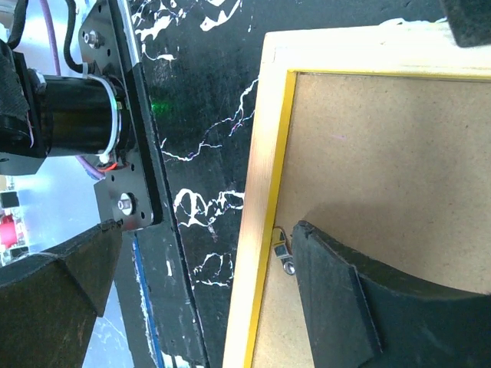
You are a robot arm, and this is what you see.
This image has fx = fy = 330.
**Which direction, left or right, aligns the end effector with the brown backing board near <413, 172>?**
Right.

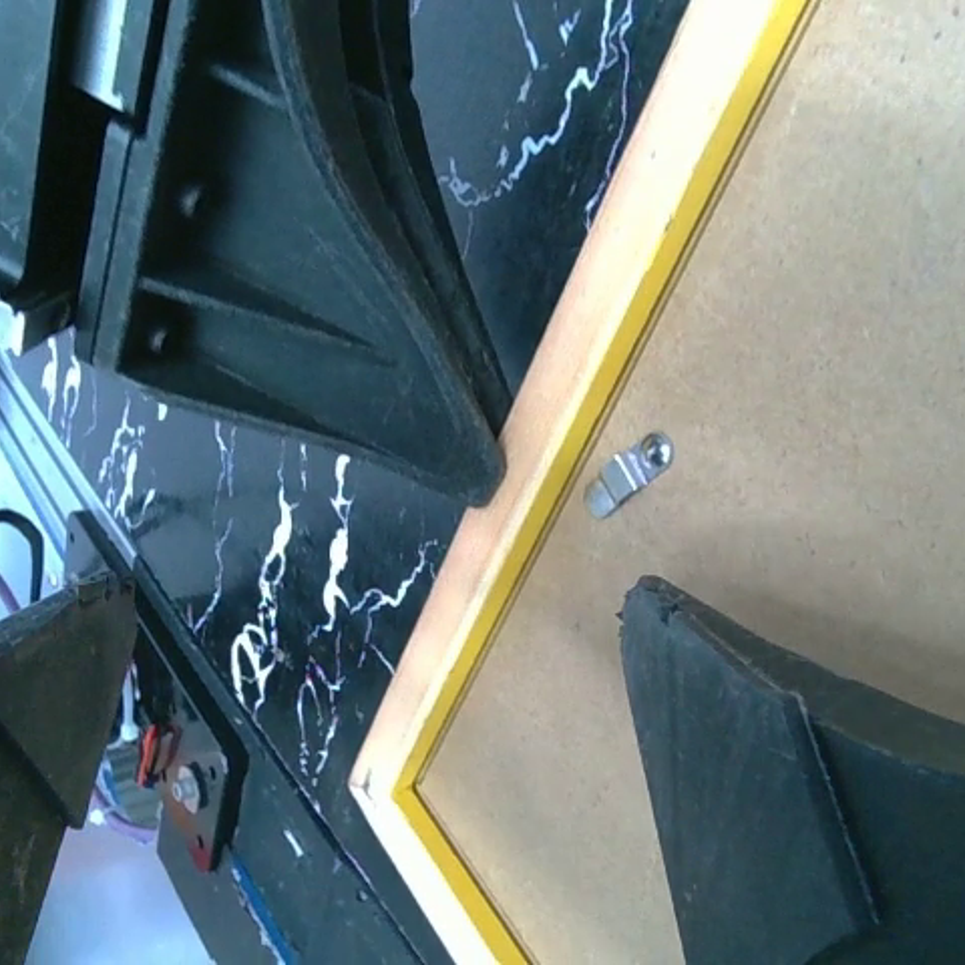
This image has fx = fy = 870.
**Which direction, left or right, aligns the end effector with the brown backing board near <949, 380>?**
Right.

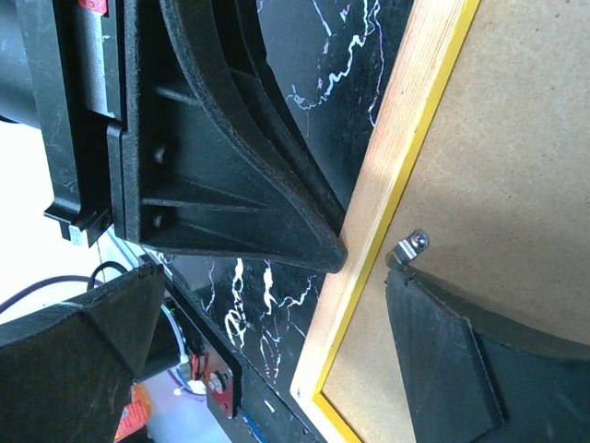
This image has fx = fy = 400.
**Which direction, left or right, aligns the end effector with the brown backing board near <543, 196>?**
Right.

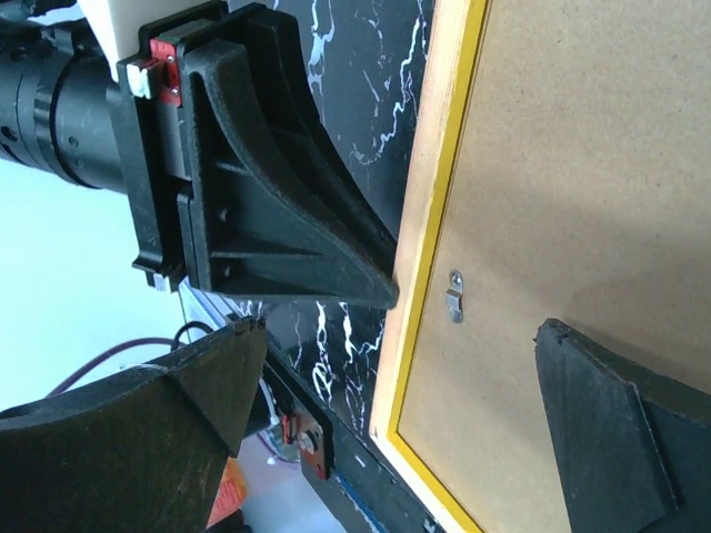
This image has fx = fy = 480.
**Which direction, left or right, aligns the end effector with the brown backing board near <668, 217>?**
Right.

